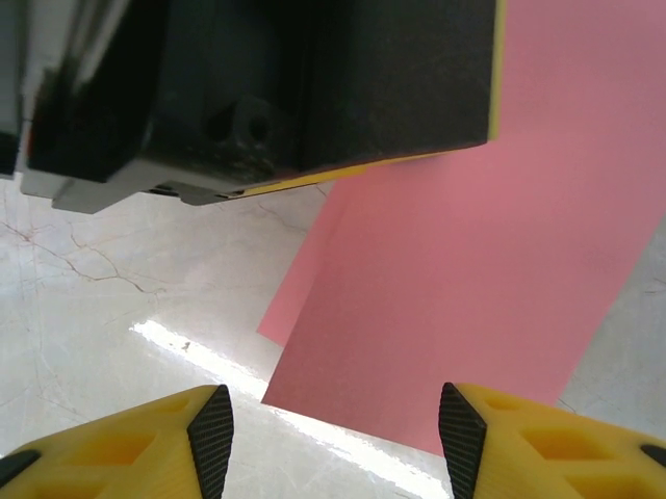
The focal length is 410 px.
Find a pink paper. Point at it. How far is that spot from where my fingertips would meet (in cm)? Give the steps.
Where the fingertips would meet: at (334, 404), depth ≈ 9.3 cm
Pink paper: at (477, 265), depth ≈ 13.8 cm
Ahead = object depth - fingertip depth = 13.8 - 9.3 = 4.5 cm
Right of the fingertips ≈ 4.9 cm
Down from the fingertips ≈ -3.0 cm
Straight-line distance = √(ahead² + right² + down²) = √(4.5² + 4.9² + (-3.0)²) = 7.3 cm
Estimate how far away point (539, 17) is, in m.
0.134
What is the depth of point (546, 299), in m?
0.135
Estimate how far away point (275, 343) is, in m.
0.146
